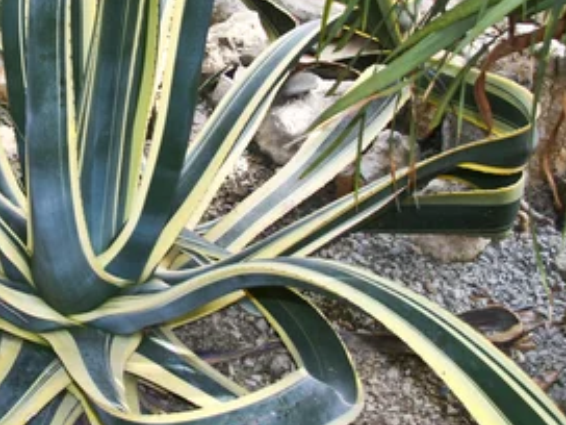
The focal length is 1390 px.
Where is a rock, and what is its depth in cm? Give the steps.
Location: (294, 121)
Edge pixels: (263, 151), (350, 84)
Span in the image = √((350 - 263)² + (151 - 84)²) = 110 px
True span ≈ 20.4 cm
Distance from the camera = focal length × true span / span in the image = 1390 × 20.4 / 110 = 257.8 cm
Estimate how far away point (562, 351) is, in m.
2.149
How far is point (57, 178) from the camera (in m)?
1.789
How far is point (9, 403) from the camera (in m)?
1.867
